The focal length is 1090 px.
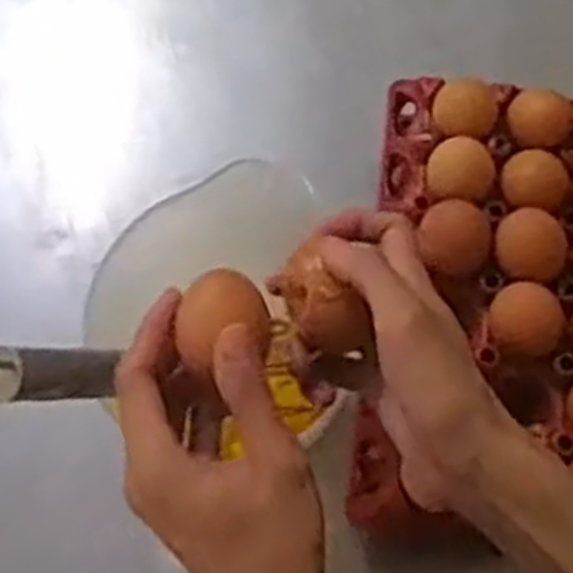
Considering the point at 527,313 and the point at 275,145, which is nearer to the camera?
the point at 527,313

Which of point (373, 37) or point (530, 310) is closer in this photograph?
point (530, 310)

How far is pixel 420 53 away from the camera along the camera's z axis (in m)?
0.848

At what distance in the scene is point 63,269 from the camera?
0.779 m

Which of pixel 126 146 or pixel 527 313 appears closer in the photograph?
pixel 527 313

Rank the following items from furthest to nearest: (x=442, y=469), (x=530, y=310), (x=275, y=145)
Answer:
(x=275, y=145), (x=530, y=310), (x=442, y=469)

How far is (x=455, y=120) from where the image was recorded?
0.706m

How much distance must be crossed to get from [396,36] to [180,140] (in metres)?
0.191

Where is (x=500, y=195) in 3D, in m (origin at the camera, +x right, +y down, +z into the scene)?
(0.136, -0.058, 0.683)

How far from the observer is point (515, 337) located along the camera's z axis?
66.1 cm

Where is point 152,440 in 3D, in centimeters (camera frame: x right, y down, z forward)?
(-5.7, 6.5, 47.4)

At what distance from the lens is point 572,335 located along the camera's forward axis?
2.153ft

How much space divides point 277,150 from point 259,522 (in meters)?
0.413

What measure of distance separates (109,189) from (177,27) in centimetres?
15.0

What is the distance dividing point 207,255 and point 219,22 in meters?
0.258

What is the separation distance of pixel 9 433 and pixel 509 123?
376 mm

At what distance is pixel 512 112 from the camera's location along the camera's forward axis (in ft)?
2.283

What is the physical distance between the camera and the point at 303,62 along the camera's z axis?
2.797 feet

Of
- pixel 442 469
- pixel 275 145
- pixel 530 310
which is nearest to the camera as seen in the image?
pixel 442 469

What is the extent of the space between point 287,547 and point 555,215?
308mm

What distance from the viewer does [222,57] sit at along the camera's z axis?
854 millimetres

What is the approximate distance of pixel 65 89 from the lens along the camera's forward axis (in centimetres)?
84.4

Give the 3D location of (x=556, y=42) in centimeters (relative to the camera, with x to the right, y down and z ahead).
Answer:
(21.3, -19.2, 83.9)
